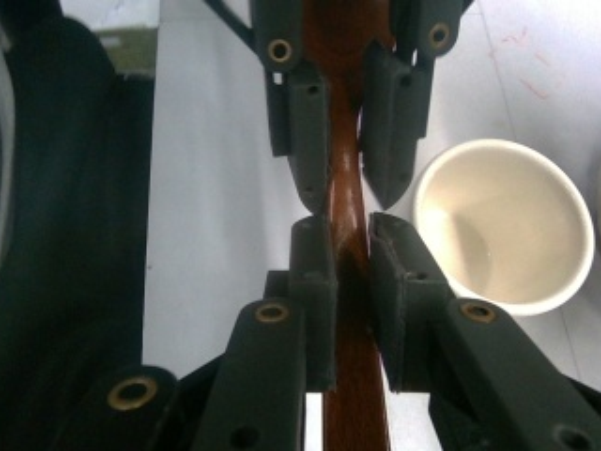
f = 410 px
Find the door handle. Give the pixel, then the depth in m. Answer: No door handle in view, so I can't say.
What's the as-the-crow-flies distance from the spot at <414, 19> to the spot at <70, 374>? [m] Answer: roughly 0.269 m
